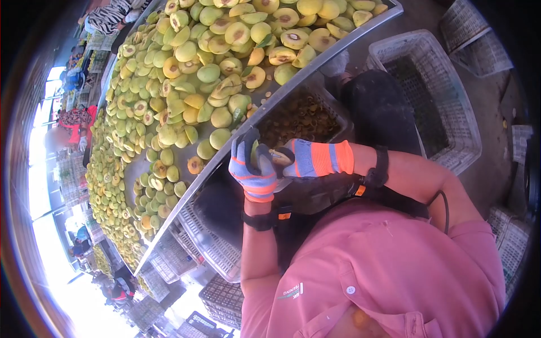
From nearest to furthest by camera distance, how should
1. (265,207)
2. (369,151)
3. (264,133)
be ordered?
(369,151) < (265,207) < (264,133)

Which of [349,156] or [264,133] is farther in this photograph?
[264,133]

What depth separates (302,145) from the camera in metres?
0.290

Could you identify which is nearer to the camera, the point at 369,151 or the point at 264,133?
the point at 369,151

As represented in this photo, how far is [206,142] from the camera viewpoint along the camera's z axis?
17.15 inches

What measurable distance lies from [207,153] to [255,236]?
25.5 cm

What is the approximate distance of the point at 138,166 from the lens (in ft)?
2.052

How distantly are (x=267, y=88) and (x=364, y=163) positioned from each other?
0.300 metres

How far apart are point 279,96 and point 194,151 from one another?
31.2 cm

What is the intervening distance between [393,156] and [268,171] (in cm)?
21.6

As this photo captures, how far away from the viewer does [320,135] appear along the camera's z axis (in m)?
0.708

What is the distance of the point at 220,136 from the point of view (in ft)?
1.358

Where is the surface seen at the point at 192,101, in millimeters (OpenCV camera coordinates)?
(-208, -196, 370)

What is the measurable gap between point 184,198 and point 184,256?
3.153ft

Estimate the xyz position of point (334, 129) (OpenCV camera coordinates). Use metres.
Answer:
(0.260, -0.213, 0.699)

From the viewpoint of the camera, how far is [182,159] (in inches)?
20.56

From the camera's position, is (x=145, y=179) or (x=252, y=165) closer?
(x=252, y=165)

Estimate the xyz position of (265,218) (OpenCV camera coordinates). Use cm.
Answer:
(-1.8, 8.0, 34.1)

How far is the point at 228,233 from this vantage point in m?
0.395

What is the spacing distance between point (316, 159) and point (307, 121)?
465 millimetres

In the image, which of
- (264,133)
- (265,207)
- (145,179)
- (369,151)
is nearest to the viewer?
(369,151)

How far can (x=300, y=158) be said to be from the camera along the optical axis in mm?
285

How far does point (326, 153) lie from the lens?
0.890 feet
